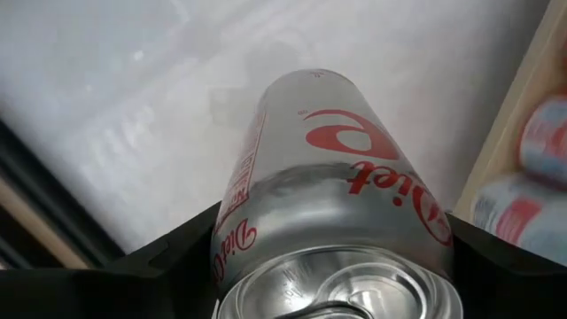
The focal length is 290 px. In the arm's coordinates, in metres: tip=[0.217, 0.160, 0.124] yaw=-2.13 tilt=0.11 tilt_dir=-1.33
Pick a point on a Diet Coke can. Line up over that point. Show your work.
Diet Coke can: pixel (331, 244)
Where the gripper would land: (312, 212)
Gap right in the image ≈ -0.004 m
Gap up in the image ≈ 0.016 m, after correcting for the viewing angle (in raw pixels, the point is below the landing spot)
Image right, in the arm's axes = (cos(yaw), sin(yaw)) = (cos(-2.13), sin(-2.13)) = (-0.531, -0.848)
Image up, in the arm's axes = (-sin(yaw), cos(yaw)) = (0.848, -0.531)
Move = gap right × image right + gap up × image up = -0.004 × (-0.531, -0.848) + 0.016 × (0.848, -0.531) = (0.016, -0.005) m
Goal = tip + move = (0.217, 0.160) + (0.016, -0.005) = (0.233, 0.155) m
Distance to move = √(0.016² + (-0.005)²) = 0.017 m
Lined up already (within 0.02 m)? 0.017 < 0.02, so yes
